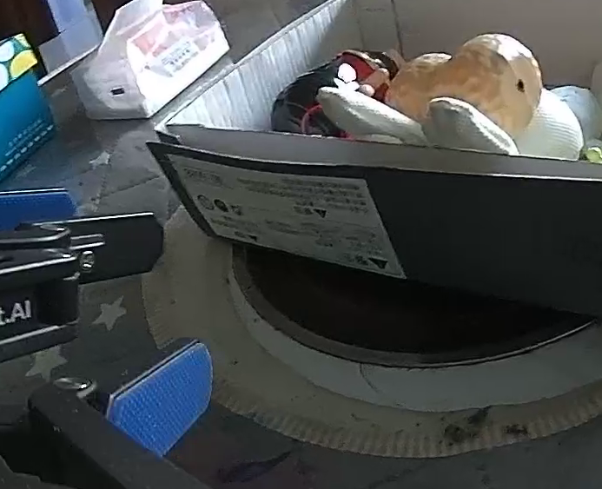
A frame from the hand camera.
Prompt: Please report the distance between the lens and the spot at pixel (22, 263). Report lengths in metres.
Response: 0.125 metres

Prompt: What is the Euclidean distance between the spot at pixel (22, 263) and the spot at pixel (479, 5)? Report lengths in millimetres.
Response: 332 millimetres

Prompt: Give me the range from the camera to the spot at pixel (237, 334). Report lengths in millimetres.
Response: 291 millimetres

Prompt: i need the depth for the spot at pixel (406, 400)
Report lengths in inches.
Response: 9.2 inches

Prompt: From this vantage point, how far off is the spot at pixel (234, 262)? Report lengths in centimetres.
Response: 33.5 centimetres

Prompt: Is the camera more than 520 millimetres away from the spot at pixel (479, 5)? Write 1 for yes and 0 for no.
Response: 0

